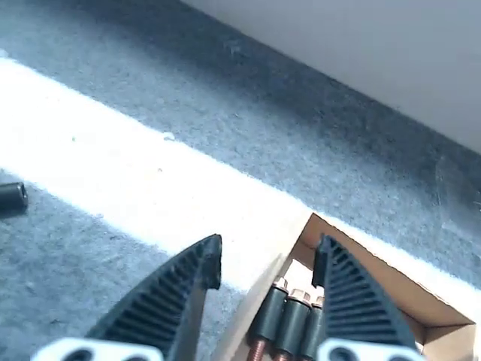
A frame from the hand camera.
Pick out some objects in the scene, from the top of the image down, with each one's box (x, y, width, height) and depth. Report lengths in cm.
black cylinder: [0, 183, 28, 30], 23.4 cm
cardboard box: [213, 214, 265, 147], 26.6 cm
black cylinder: [250, 286, 38, 55], 23.6 cm
black cylinder: [274, 298, 36, 58], 23.8 cm

